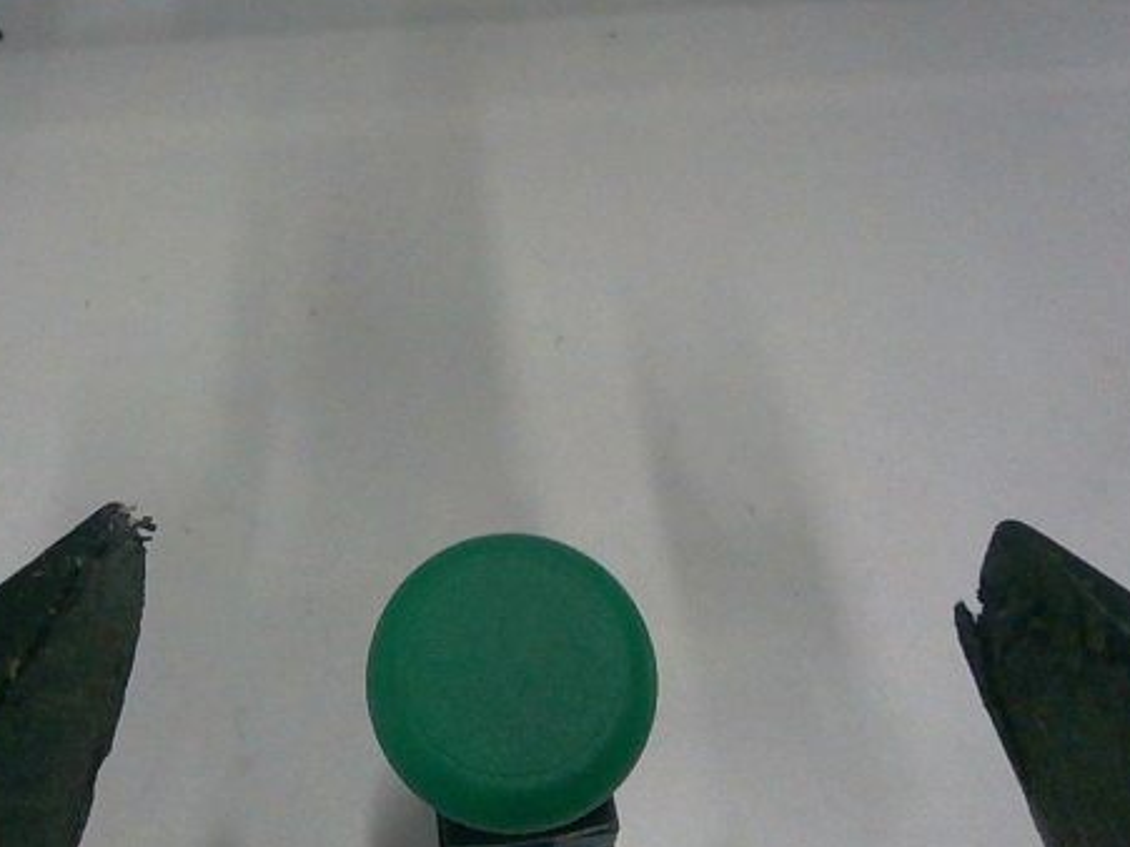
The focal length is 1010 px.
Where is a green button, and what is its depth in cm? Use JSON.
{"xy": [512, 690], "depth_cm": 12.8}
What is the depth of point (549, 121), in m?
0.307
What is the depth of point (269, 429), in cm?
24.4
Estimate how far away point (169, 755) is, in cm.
19.9
